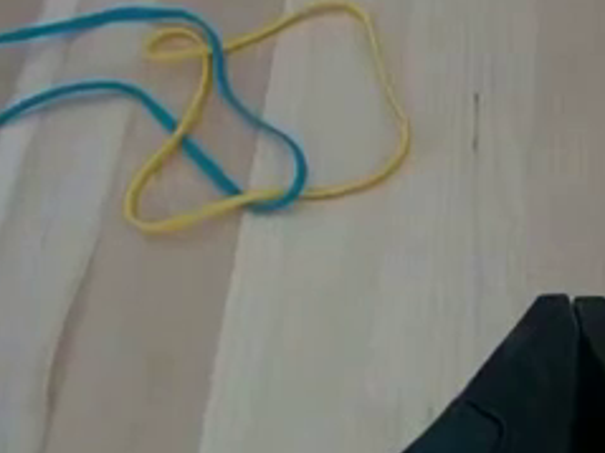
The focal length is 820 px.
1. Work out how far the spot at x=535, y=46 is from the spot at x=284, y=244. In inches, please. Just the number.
4
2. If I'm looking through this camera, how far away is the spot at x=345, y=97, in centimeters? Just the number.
28
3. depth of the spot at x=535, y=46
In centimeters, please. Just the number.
27
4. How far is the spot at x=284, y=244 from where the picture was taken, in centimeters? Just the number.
27
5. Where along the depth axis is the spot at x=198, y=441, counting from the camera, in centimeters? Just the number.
25
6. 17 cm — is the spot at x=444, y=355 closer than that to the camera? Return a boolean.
False
